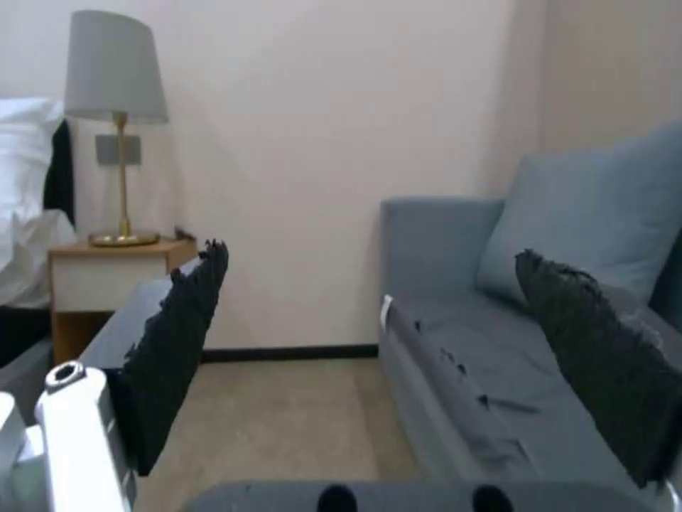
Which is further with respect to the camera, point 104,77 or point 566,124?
point 566,124

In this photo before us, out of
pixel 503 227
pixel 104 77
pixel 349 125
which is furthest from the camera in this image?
pixel 349 125

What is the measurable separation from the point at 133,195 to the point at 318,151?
816 mm

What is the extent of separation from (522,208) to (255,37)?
119.7 cm

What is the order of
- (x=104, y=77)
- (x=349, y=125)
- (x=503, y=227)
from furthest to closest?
(x=349, y=125) > (x=503, y=227) > (x=104, y=77)

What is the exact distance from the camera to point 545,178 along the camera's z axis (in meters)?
1.213

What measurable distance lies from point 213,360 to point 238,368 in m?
0.140

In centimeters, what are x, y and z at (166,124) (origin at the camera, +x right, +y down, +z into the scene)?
(-75.2, -42.6, 147.5)

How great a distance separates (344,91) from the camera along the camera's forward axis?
153.0 centimetres

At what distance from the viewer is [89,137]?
4.715ft

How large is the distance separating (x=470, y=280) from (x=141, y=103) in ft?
4.450

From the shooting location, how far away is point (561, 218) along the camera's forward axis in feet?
3.459

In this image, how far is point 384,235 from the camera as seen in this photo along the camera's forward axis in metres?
1.476

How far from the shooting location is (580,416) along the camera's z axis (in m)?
0.595

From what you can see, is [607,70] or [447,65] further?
[447,65]

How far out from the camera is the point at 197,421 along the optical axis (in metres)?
1.176

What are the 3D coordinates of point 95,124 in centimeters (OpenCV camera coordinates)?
(-103.1, -41.6, 143.4)

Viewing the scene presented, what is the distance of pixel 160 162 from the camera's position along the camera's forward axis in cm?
148.5

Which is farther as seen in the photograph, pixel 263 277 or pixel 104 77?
pixel 263 277

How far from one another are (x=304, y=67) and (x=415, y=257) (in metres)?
0.785

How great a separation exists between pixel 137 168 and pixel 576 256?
1647 millimetres

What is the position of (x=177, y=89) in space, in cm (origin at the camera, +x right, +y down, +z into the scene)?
(-69.7, -53.2, 146.2)

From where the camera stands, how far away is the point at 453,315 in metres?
1.078
